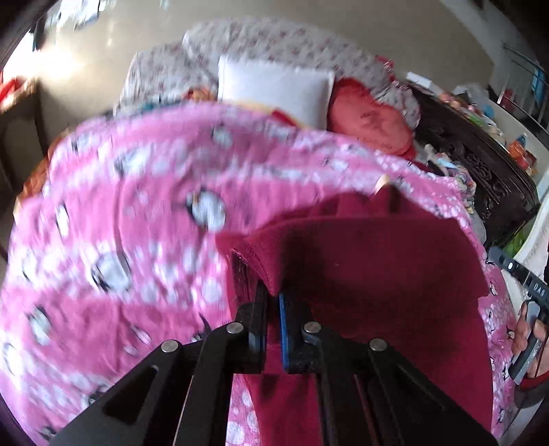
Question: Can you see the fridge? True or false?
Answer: false

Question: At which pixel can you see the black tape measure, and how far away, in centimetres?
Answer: The camera can't see the black tape measure from here.

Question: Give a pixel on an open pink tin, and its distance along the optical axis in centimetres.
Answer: This photo doesn't show any open pink tin.

